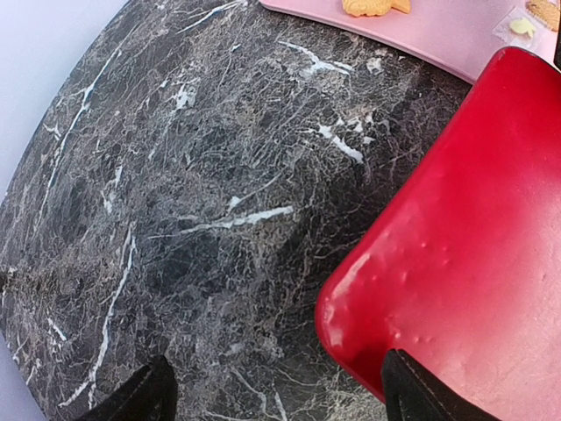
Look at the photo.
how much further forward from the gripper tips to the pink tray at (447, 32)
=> 15.9 centimetres
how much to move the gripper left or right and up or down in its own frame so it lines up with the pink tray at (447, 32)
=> right by 13.3 centimetres and up by 14.2 centimetres
